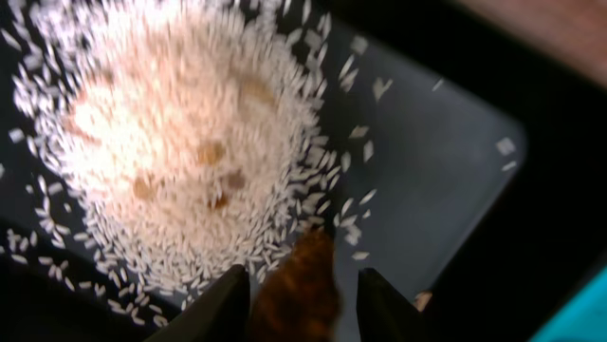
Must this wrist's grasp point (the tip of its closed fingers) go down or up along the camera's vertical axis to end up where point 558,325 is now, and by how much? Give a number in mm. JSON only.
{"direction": "down", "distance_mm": 29}

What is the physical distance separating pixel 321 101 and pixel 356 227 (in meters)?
0.054

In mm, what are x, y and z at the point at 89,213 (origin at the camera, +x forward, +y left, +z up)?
(137, 97, -19)

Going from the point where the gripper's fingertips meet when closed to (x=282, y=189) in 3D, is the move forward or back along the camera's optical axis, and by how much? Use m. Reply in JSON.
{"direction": "forward", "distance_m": 0.032}

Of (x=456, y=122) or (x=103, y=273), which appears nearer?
(x=456, y=122)

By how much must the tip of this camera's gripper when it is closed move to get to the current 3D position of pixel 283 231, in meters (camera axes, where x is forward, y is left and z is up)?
(0.037, 0.008, 0.008)

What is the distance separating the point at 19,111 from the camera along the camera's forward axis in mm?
131

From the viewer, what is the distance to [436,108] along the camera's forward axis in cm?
11.8

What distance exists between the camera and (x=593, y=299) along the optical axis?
0.395 ft

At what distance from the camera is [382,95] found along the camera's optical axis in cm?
11.8

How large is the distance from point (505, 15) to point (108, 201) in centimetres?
17.6

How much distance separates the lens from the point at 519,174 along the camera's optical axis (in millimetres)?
120

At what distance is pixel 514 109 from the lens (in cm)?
11.5

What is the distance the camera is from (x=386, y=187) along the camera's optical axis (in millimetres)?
126

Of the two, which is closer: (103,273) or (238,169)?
(238,169)

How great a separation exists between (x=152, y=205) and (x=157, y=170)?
1.7 centimetres

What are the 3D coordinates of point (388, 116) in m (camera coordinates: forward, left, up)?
(0.120, -0.032, 0.022)

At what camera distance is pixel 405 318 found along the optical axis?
0.063 meters

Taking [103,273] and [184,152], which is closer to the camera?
[184,152]

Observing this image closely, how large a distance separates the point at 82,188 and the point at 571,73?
0.203 meters

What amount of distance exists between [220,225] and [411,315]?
9.0 centimetres

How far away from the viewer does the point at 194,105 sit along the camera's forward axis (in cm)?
12.0

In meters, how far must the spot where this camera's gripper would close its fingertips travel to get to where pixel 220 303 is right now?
0.033

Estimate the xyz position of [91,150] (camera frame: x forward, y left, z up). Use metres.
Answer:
(0.129, 0.090, 0.009)

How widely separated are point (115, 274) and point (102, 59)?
0.316 ft
